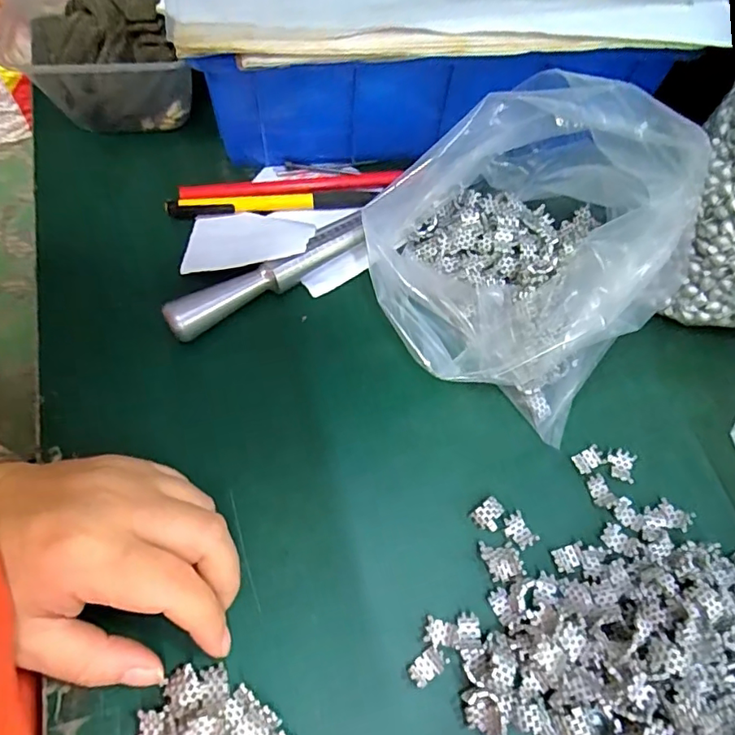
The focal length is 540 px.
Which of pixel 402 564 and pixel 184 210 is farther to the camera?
pixel 184 210

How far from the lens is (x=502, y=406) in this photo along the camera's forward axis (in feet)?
0.955

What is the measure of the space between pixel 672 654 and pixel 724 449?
0.119 meters

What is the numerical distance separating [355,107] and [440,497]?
238 millimetres

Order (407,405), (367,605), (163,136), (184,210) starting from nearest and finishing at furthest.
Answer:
1. (367,605)
2. (407,405)
3. (184,210)
4. (163,136)

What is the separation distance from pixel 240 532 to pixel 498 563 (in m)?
0.124

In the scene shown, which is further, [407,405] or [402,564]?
[407,405]

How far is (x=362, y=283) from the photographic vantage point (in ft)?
1.049

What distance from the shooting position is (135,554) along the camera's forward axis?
20.5cm

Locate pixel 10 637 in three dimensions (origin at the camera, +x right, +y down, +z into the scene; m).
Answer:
(-0.131, 0.099, 0.199)

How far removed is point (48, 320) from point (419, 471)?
22.1cm

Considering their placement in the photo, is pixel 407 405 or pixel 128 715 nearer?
pixel 128 715

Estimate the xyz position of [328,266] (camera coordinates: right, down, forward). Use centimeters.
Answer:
(-2.3, -6.0, 31.9)

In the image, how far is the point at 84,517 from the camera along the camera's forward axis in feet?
0.673

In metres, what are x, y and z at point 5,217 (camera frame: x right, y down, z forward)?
(-0.862, -0.357, 1.284)

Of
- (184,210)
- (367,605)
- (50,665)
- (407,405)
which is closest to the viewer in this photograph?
(50,665)

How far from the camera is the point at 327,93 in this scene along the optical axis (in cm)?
33.5

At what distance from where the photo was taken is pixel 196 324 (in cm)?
28.8

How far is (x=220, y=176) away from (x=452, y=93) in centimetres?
14.9

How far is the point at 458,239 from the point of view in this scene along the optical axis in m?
0.301

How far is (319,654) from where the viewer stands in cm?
24.1

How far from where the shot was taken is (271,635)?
0.242 m

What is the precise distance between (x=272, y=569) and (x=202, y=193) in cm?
22.4
